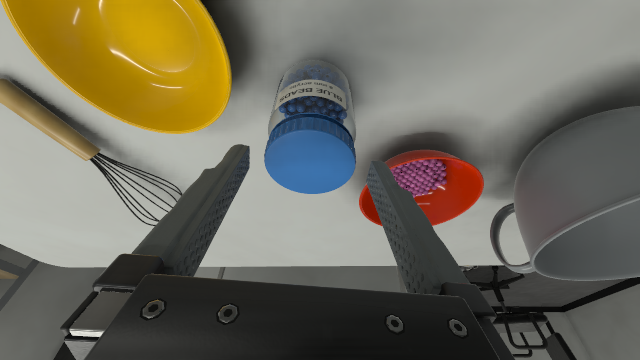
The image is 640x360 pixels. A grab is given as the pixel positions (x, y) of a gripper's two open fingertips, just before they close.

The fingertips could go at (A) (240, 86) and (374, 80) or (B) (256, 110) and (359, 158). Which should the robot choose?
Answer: B

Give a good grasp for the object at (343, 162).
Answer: [[256, 132], [365, 141]]

